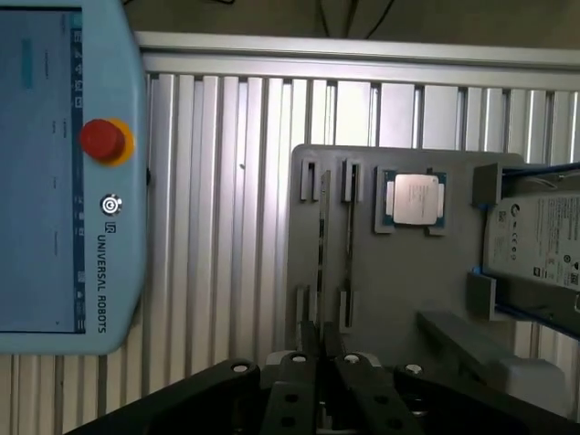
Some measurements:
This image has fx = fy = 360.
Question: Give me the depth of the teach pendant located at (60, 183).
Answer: 11.2 in

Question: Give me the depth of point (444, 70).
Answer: 12.8 in

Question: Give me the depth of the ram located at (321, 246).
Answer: 12.4 in

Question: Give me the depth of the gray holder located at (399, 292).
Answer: 12.5 in

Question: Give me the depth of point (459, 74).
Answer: 12.8 in

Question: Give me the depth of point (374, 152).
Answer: 12.5 in

